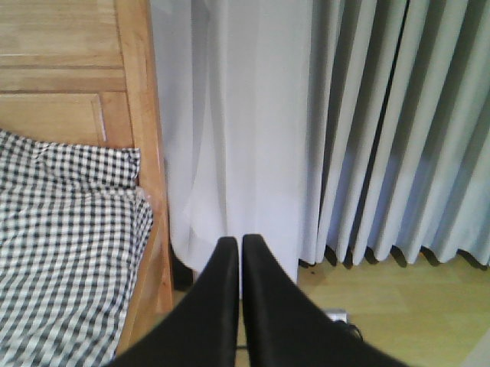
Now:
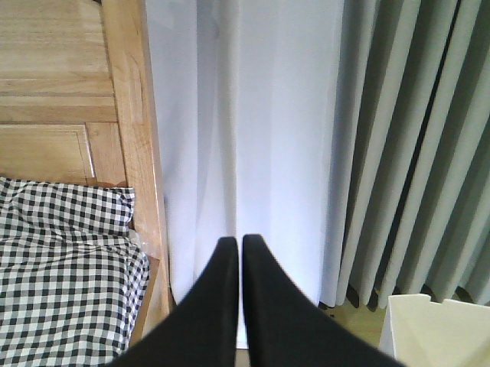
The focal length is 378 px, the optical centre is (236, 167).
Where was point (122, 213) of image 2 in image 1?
[130, 170]
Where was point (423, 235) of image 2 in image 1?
[390, 199]
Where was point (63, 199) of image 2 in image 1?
[80, 157]
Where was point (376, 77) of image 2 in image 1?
[344, 58]
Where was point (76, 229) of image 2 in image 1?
[91, 182]
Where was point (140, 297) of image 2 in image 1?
[146, 237]
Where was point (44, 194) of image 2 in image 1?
[64, 153]
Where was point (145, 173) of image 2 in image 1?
[149, 135]
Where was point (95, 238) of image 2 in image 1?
[107, 189]
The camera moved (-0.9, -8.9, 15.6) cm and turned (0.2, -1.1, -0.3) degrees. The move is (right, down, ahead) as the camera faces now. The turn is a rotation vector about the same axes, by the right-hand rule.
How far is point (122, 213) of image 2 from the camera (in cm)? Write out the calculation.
Same point in image 1: (130, 170)
Lens distortion: small
With the camera's turn undone = (130, 170) rotated by (-0.2, 1.1, 0.3) degrees = (138, 171)
Shift in y = 171 - 213 = -42 px
Pixels from centre = 171 - 167 = 4 px
Depth = (focal length × move down - pixels from centre × move ahead) / shift = (378 × (-8.9) - 4 × 15.6) / (-42) = (-3364.2 - 62.4) / (-42) = -3426.6 / (-42) = 81.6 cm
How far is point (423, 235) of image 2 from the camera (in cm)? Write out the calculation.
Same point in image 1: (390, 199)
Lens distortion: small
With the camera's turn undone = (390, 199) rotated by (-0.2, 1.1, 0.3) degrees = (398, 201)
Shift in y = 201 - 235 = -34 px
Pixels from centre = 201 - 167 = 34 px
Depth = (focal length × move down - pixels from centre × move ahead) / shift = (378 × (-8.9) - 34 × 15.6) / (-34) = (-3364.2 - 530.4) / (-34) = -3894.6 / (-34) = 114.5 cm
